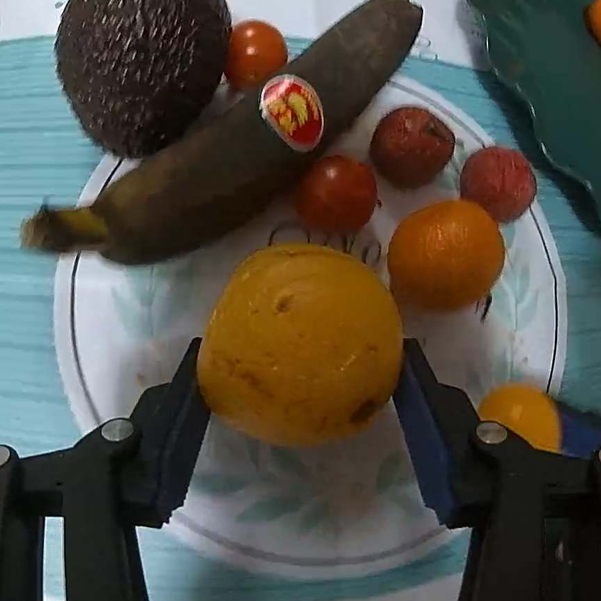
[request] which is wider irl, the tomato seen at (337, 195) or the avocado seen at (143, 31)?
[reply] avocado
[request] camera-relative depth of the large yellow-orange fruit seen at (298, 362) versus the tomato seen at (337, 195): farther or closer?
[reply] closer
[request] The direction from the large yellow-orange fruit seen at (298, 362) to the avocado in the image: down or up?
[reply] up
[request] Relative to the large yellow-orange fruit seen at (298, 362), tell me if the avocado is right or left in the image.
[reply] left
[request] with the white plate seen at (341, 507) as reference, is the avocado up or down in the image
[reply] up
